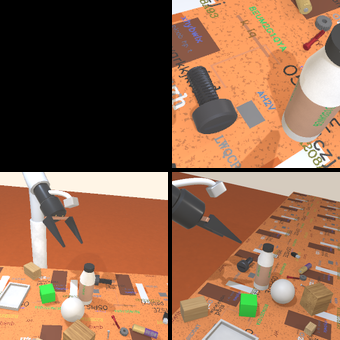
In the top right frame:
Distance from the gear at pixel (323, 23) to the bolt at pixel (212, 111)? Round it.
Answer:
Around 20 centimetres.
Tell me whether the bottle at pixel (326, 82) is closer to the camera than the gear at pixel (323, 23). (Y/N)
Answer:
Y.
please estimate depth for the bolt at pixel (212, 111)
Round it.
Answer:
Around 24 centimetres.
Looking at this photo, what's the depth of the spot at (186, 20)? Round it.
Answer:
Around 34 centimetres.
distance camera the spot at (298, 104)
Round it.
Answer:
Around 23 centimetres.
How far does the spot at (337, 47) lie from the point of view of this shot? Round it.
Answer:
Around 17 centimetres.
